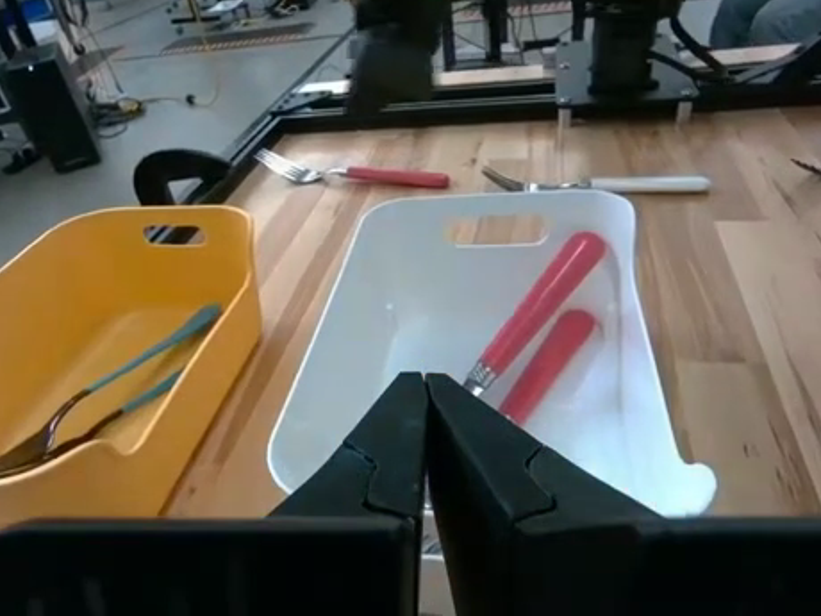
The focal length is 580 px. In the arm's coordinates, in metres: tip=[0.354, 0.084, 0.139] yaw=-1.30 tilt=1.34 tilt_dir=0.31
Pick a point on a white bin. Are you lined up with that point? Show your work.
White bin: at (429, 291)
Where the gripper would land if it went straight down: below the picture
Offset right in the picture ≈ 0.004 m
Offset up in the picture ≈ 0.212 m
Picture right, in the arm's axes = (cos(yaw), sin(yaw)) = (cos(-1.30), sin(-1.30)) = (0.267, -0.964)
Picture up, in the arm's axes = (-sin(yaw), cos(yaw)) = (0.964, 0.267)
Move = offset right × picture right + offset up × picture up = 0.004 × (0.267, -0.964) + 0.212 × (0.964, 0.267) = (0.205, 0.053) m
Target = tip + move = (0.354, 0.084) + (0.205, 0.053) = (0.559, 0.137) m
Distance to move = √(0.205² + 0.053²) = 0.212 m
Lined up (within 0.02 m)? 0.212 ≥ 0.02, so no
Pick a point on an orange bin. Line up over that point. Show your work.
Orange bin: at (99, 291)
Where the gripper would land if it went straight down: below the picture
Offset right in the picture ≈ -0.218 m
Offset up in the picture ≈ 0.248 m
Picture right, in the arm's axes = (cos(yaw), sin(yaw)) = (cos(-1.30), sin(-1.30)) = (0.267, -0.964)
Picture up, in the arm's axes = (-sin(yaw), cos(yaw)) = (0.964, 0.267)
Move = offset right × picture right + offset up × picture up = -0.218 × (0.267, -0.964) + 0.248 × (0.964, 0.267) = (0.181, 0.276) m
Target = tip + move = (0.354, 0.084) + (0.181, 0.276) = (0.535, 0.360) m
Distance to move = √(0.181² + 0.276²) = 0.330 m
Lined up to begin with (within 0.02 m)? 0.330 ≥ 0.02, so no
